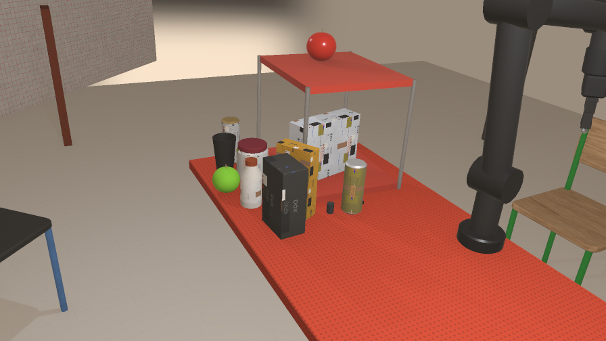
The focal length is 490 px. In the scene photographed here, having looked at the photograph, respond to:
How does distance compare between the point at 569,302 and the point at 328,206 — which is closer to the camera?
the point at 569,302

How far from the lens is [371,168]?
143.4 centimetres

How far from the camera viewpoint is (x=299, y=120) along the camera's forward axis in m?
1.291

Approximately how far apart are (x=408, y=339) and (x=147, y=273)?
1877 mm

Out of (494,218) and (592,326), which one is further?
(494,218)

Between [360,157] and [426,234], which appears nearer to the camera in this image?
[426,234]

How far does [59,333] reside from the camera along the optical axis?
204.4 centimetres

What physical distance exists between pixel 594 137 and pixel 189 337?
2087 millimetres

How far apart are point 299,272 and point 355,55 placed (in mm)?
745

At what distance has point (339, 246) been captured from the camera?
1.090m

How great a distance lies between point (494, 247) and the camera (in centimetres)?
108.3

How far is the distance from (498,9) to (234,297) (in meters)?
1.823

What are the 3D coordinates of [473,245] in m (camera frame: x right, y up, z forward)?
(0.383, -0.169, 1.090)

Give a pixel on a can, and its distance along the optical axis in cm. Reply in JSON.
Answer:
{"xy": [353, 186], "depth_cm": 118.4}

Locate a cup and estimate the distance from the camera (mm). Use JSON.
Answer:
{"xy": [224, 149], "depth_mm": 1344}

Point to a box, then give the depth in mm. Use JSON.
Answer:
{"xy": [330, 139], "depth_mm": 1319}

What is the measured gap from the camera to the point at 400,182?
53.23 inches

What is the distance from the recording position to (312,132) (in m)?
1.261

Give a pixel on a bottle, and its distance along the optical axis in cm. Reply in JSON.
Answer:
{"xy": [251, 184], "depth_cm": 119.3}

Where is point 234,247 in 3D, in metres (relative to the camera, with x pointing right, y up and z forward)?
(-0.378, -0.423, 2.675)

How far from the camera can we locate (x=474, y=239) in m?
1.086
